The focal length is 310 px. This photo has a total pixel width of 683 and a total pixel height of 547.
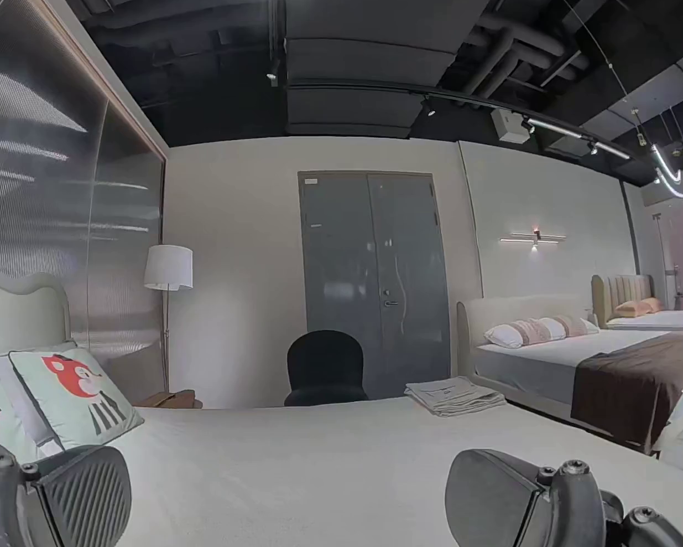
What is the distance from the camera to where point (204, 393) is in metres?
2.492

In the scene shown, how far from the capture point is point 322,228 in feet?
9.799

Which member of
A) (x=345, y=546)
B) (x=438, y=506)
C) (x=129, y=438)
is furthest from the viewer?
(x=129, y=438)

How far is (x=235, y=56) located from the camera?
2.801 meters

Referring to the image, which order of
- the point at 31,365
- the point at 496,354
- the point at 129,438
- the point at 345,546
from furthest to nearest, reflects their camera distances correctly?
the point at 496,354 → the point at 129,438 → the point at 31,365 → the point at 345,546

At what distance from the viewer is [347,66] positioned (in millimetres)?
2165

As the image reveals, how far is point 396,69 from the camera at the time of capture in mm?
2222

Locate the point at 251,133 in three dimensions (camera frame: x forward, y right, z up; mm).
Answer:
(3008, -887, 1482)

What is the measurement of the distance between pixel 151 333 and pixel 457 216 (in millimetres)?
3211

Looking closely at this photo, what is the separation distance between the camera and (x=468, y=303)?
2.999m

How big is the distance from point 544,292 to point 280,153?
11.041 ft

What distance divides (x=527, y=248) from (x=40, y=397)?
165.93 inches

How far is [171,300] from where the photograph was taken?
2579mm

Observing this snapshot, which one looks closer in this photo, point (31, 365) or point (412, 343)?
point (31, 365)

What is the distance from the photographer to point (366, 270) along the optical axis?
9.871 feet

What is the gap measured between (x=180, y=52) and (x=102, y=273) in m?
2.564

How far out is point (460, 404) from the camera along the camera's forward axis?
103.7cm

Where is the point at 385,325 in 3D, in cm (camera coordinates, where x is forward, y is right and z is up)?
(297.2, 42.9, -49.2)

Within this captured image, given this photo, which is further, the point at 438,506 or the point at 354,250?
the point at 354,250

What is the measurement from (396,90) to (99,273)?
273.3 cm

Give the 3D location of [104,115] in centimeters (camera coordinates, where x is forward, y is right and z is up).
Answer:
(161.3, -159.8, 117.8)

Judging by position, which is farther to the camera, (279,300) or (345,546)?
(279,300)

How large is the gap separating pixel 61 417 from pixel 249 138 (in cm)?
301.9
